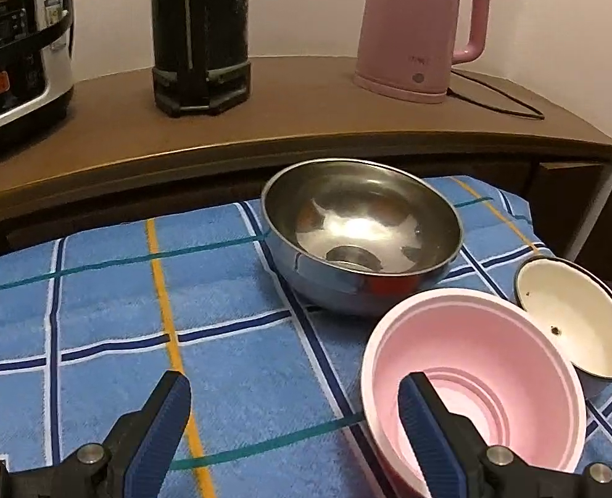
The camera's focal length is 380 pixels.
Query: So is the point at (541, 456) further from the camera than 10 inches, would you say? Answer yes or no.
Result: no
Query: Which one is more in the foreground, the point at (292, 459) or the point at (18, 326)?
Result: the point at (292, 459)
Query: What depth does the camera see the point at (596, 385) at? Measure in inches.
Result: 6.2 inches
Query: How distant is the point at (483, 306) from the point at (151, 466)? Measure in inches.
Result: 6.9 inches
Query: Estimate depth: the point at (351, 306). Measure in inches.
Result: 8.2 inches
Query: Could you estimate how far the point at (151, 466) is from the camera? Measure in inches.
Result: 3.0 inches
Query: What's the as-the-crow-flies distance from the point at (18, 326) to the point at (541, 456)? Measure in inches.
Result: 12.7 inches
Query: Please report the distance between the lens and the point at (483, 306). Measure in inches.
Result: 7.3 inches
